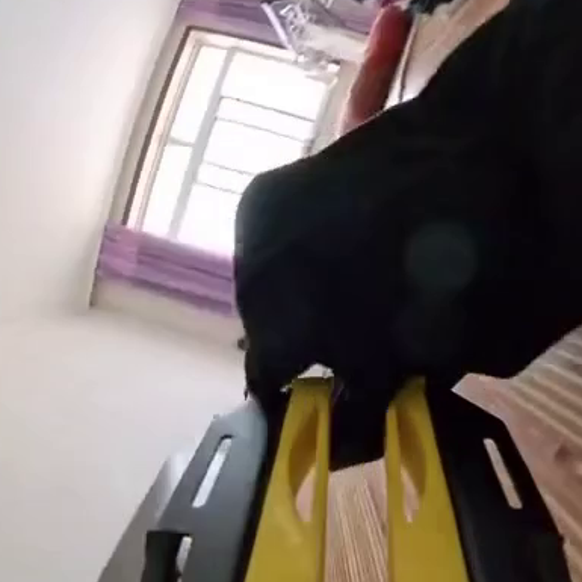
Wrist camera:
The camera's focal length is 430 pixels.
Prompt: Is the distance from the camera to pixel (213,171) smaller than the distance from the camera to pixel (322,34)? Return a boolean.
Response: false

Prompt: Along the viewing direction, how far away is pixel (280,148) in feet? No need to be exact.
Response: 16 feet

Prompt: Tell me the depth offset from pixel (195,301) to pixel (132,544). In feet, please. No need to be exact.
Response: -11 feet

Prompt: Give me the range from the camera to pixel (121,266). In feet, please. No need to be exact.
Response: 16 feet

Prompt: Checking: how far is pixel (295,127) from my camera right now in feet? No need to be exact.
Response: 16 feet

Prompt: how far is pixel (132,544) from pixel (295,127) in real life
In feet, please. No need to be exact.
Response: 15 feet

